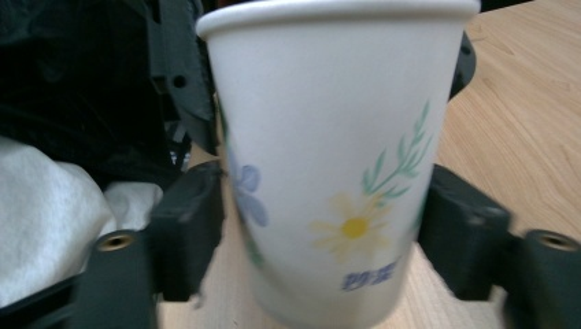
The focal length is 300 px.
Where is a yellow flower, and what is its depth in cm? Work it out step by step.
Pixel: (354, 236)
Edges: (310, 226), (380, 229)
Size in the image = sqrt((380 - 310)**2 + (229 - 226)**2) = 70 px
True size ~ 1.7 cm
Distance = focal length * true size / size in the image = 300 * 1.7 / 70 = 7.3 cm
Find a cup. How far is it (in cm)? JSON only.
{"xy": [333, 69], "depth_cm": 5.6}
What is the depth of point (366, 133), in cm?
6.2
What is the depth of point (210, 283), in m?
0.23
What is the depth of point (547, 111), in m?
0.28
